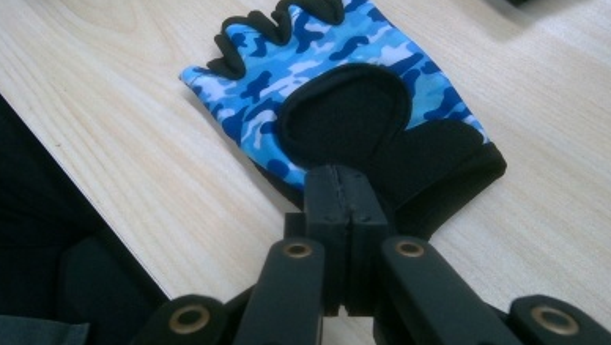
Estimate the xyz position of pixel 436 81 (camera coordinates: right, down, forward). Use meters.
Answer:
(0.051, -0.036, 0.133)

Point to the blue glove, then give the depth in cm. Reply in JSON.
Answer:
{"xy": [337, 68], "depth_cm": 14.0}

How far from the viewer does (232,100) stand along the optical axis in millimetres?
137

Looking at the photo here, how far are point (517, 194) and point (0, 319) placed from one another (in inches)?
10.59

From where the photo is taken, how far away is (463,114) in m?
0.129

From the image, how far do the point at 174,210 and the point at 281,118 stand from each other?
0.176ft

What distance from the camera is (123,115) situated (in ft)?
0.479

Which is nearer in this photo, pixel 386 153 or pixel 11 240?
pixel 386 153

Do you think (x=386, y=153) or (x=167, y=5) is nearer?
(x=386, y=153)

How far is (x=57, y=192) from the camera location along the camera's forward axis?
24.0cm

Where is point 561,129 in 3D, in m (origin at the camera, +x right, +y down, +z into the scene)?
(0.103, -0.017, 0.138)

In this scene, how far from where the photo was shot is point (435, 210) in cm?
11.6

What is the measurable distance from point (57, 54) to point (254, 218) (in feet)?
0.419

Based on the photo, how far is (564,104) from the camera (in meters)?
0.142

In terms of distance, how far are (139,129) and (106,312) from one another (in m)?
0.131

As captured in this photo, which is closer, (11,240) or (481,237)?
(481,237)

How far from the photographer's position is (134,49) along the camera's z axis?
6.27 inches

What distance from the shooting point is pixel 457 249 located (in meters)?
0.122
